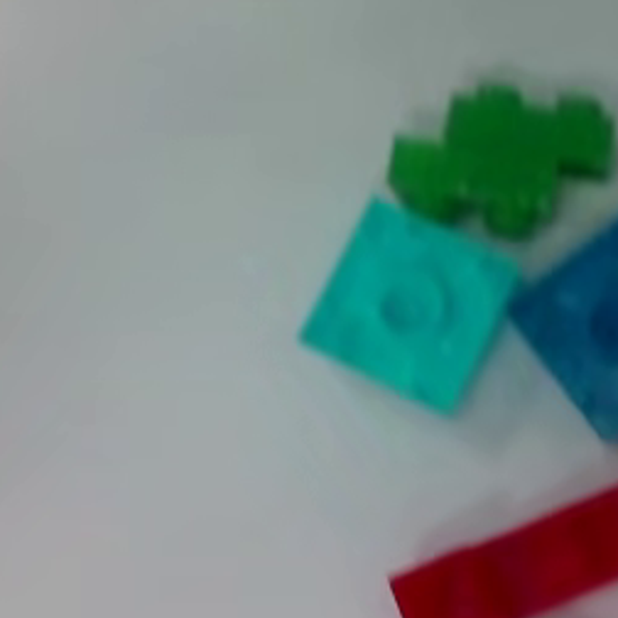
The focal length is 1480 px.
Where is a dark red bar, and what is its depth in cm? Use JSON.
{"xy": [457, 597], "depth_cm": 25.6}
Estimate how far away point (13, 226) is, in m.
0.296
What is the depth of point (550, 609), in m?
0.261
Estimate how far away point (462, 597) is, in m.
0.256
